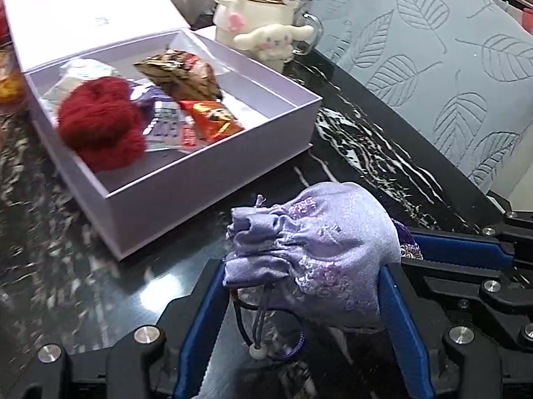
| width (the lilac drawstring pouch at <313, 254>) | 52 millimeters. |
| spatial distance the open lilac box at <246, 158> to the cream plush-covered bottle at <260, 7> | 190 millimeters. |
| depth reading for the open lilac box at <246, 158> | 275 millimeters. |
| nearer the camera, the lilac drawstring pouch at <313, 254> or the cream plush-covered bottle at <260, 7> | The lilac drawstring pouch. |
